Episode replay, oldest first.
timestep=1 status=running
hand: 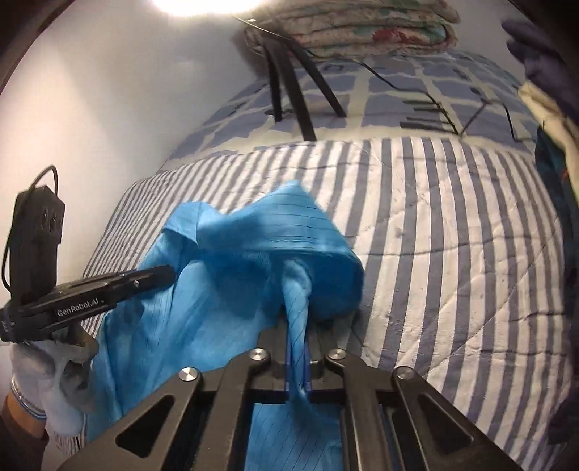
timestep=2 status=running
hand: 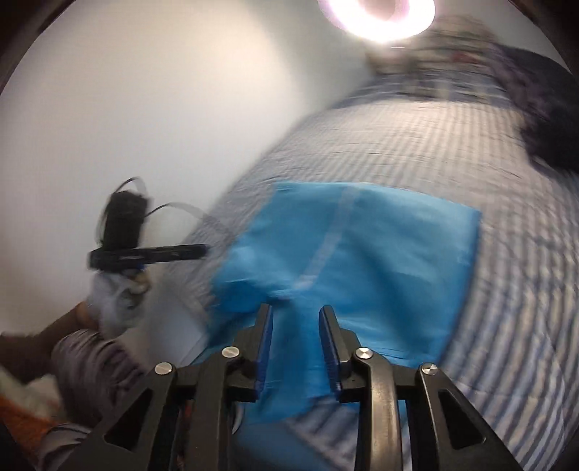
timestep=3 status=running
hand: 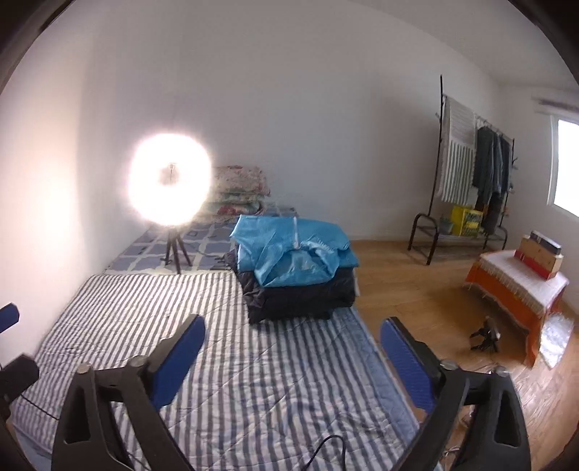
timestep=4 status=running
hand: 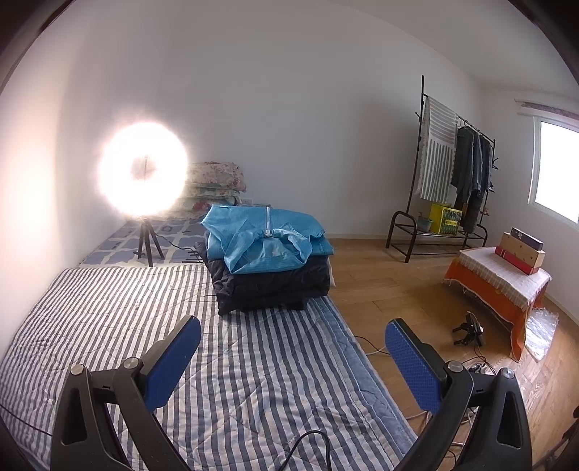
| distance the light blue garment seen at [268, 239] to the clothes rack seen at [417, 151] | 169.4cm |
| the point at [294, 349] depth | 46.8cm |
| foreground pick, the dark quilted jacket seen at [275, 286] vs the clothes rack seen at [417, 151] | the dark quilted jacket |
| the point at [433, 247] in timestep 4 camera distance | 209.2cm |
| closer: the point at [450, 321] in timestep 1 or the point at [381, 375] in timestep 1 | the point at [381, 375] in timestep 1 |
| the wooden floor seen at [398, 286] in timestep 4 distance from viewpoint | 135.1cm |
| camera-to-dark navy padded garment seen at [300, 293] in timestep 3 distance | 54.3cm |
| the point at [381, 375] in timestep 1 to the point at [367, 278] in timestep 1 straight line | 9.1cm |
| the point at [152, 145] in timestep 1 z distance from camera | 43.2cm |
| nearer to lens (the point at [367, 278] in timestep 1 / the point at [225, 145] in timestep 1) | the point at [367, 278] in timestep 1 |
